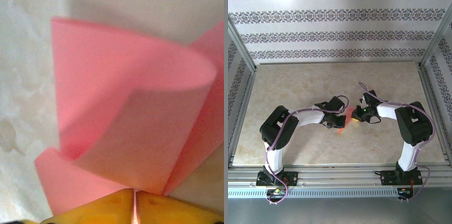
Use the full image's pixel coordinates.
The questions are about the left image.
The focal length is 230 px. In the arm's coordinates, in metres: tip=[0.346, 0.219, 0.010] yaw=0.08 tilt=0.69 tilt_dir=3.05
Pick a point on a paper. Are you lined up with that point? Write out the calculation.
Paper: at (132, 112)
Spot straight below the gripper: (139, 199)
Offset right in the image ≈ -0.002 m
Offset up in the image ≈ 0.038 m
Image right, in the arm's axes = (cos(yaw), sin(yaw)) = (cos(0.08), sin(0.08)) = (0.997, 0.080)
Image up, in the arm's axes = (-sin(yaw), cos(yaw)) = (-0.080, 0.997)
Move = offset right × image right + offset up × image up = -0.002 × (0.997, 0.080) + 0.038 × (-0.080, 0.997) = (-0.005, 0.038) m
Goal = tip + move = (0.346, 0.219) + (-0.005, 0.038) = (0.341, 0.257) m
Length of the move = √((-0.005)² + 0.038²) = 0.038 m
Lined up (within 0.02 m)? 0.038 ≥ 0.02, so no
